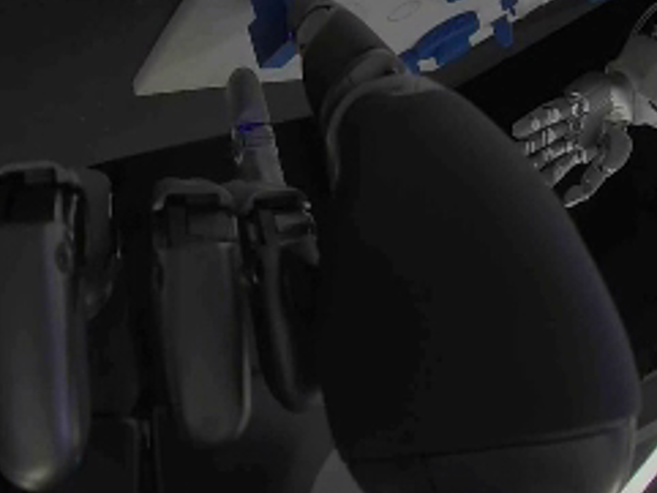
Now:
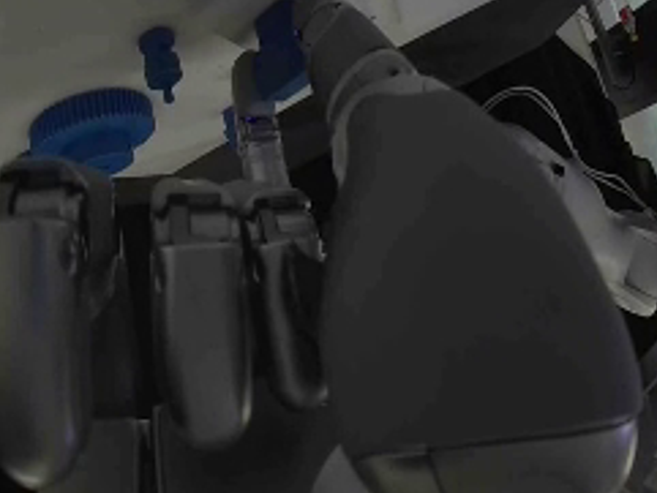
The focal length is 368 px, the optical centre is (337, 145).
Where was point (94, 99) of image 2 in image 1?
[463, 12]
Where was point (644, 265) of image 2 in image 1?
out of view
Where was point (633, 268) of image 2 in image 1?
out of view
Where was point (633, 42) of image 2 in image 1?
out of view
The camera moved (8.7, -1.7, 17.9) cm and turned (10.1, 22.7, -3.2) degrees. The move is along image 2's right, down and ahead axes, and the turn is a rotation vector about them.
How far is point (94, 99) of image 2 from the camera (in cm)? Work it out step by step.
In image 1: (463, 12)
Lens distortion: too large to triangulate
Depth by eye ≈ 13.3 cm
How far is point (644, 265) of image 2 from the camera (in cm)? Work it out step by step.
In image 1: out of view, so can't triangulate
Depth by eye ≈ 38.3 cm
